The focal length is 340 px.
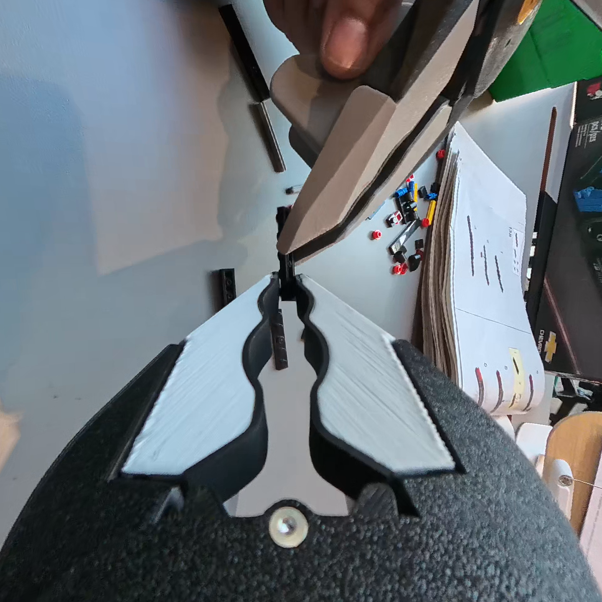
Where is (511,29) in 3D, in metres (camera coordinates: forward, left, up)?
(0.143, -0.085, 0.110)

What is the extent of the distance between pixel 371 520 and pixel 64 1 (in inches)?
8.51

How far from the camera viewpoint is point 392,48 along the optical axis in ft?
0.366

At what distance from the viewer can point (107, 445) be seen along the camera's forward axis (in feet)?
0.213

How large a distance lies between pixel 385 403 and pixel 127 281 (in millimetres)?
139

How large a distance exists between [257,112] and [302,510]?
211 millimetres

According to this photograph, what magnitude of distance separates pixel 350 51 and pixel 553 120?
20.98 inches

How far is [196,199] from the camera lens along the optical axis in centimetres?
18.3

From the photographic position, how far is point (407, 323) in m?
0.307

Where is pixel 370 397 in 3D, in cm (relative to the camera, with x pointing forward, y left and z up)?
(7.9, -1.6, -2.3)

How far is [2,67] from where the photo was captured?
132 millimetres

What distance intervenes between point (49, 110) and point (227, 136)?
0.272ft

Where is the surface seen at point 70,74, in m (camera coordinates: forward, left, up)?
(0.146, 0.100, 0.097)

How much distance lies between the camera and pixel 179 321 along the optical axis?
0.589 ft

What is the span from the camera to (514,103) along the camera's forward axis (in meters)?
0.415

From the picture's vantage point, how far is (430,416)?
75 mm

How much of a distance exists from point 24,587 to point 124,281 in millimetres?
135

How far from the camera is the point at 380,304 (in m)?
0.283
